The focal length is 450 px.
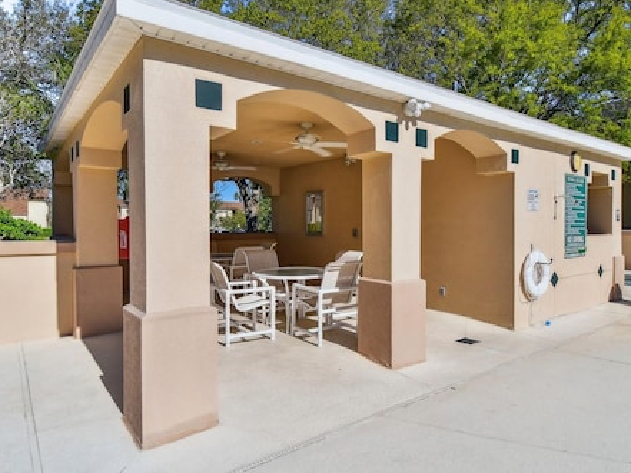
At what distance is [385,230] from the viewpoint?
5.01 m

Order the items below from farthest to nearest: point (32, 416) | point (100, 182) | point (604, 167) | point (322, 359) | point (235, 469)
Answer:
point (604, 167) > point (100, 182) > point (322, 359) > point (32, 416) > point (235, 469)

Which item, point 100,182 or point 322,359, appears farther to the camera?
point 100,182

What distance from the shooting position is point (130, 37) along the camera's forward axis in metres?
3.43

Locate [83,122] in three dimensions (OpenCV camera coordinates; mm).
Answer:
(-2890, -1433, 5792)

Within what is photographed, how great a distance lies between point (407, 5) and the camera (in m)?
17.3

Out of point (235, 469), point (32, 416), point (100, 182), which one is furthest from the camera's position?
point (100, 182)

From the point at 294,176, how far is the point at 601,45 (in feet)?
34.3

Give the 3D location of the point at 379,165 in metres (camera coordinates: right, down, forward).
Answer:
(0.73, -0.81, 5.06)

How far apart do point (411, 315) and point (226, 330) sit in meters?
2.33

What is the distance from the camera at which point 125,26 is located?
128 inches

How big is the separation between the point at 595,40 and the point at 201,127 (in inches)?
587

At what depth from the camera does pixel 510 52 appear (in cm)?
1397

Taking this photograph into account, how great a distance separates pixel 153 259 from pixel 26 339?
158 inches

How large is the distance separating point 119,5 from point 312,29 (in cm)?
1457

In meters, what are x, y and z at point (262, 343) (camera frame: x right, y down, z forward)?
(-0.67, 1.38, 5.89)

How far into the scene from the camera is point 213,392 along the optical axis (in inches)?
141

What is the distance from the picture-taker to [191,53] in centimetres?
350

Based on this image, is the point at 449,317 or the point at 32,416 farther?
the point at 449,317

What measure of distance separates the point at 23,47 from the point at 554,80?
1429cm

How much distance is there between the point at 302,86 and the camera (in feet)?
13.8

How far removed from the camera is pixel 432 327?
21.9 feet

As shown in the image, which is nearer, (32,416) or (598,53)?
(32,416)
